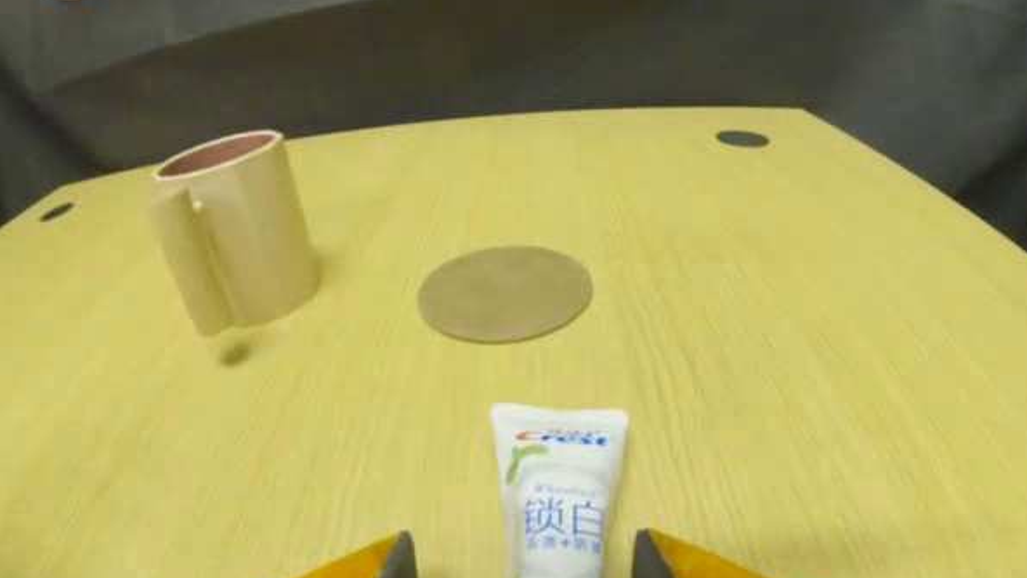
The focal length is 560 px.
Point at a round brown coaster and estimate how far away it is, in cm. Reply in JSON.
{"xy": [505, 294], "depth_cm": 28.4}
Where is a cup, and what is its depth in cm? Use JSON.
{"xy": [233, 228], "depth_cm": 24.4}
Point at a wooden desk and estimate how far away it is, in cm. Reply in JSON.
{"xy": [890, 348], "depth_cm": 21.7}
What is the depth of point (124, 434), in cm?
20.0
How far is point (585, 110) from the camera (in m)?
0.609
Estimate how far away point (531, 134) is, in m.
0.539
